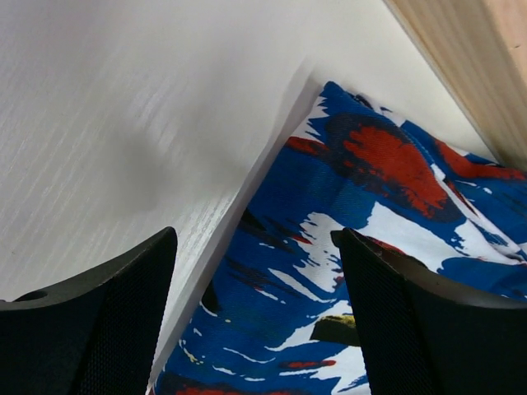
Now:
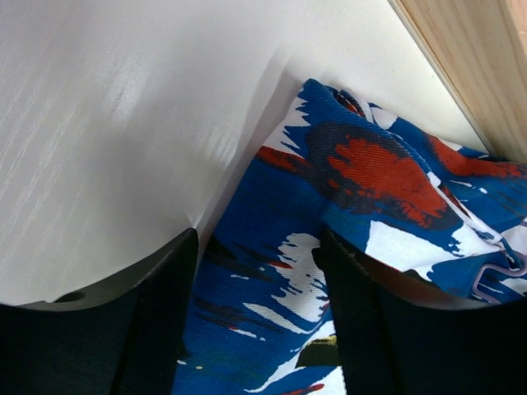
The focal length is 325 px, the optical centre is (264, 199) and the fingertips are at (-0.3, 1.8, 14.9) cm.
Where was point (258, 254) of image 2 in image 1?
[283, 228]
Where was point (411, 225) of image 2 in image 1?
[415, 215]
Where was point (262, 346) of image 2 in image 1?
[282, 308]
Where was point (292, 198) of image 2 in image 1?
[314, 178]
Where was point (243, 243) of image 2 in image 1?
[271, 217]
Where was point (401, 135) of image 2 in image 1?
[407, 131]
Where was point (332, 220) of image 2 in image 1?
[347, 196]
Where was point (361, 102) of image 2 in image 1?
[373, 105]
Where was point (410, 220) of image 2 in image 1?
[415, 210]
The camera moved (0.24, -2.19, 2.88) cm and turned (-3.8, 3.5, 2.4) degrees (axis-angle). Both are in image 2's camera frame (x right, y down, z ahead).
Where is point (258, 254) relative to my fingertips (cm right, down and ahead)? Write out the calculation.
In image 1: (283, 228)
Lens distortion: small
Without the rotation = (283, 228) rotated by (3.8, -3.5, -2.4) degrees = (264, 206)
Parallax in y = 206 - 254 = -48 px
Pixels from centre = 206 - 199 = 7 px
Depth = (focal length * move down - pixels from centre * move ahead) / parallax = (325 * (-2.19) - 7 * 2.88) / (-48) = (-711.75 - 20.16) / (-48) = -731.91 / (-48) = 15.2 cm
Right of the camera = (x - centre x) * depth / focal length = (258 - 264) * 15.2 / 325 = -0.3 cm
Down from the camera = (y - centre y) * depth / focal length = (254 - 199) * 15.2 / 325 = 2.6 cm
Offset = (right, down, depth) - fingertips = (-0.3, 2.6, 15.2) - (-0.3, 1.8, 14.9) = (0.0, 0.8, 0.3) cm
Between the fingers? yes
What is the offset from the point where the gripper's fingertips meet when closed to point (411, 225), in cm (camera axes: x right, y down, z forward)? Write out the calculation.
In image 1: (415, 215)
Lens distortion: small
Without the rotation = (415, 215) rotated by (3.8, -3.5, -2.4) degrees = (392, 188)
Parallax in y = 188 - 225 = -37 px
Pixels from centre = 188 - 199 = -11 px
Depth = (focal length * move down - pixels from centre * move ahead) / parallax = (325 * (-2.19) - (-11) * 2.88) / (-37) = (-711.75 - (-31.68)) / (-37) = -680.07 / (-37) = 18.4 cm
Right of the camera = (x - centre x) * depth / focal length = (411 - 264) * 18.4 / 325 = 8.3 cm
Down from the camera = (y - centre y) * depth / focal length = (225 - 199) * 18.4 / 325 = 1.5 cm
Offset = (right, down, depth) - fingertips = (8.3, 1.5, 18.4) - (-0.3, 1.8, 14.9) = (8.6, -0.3, 3.5) cm
Between the fingers? no
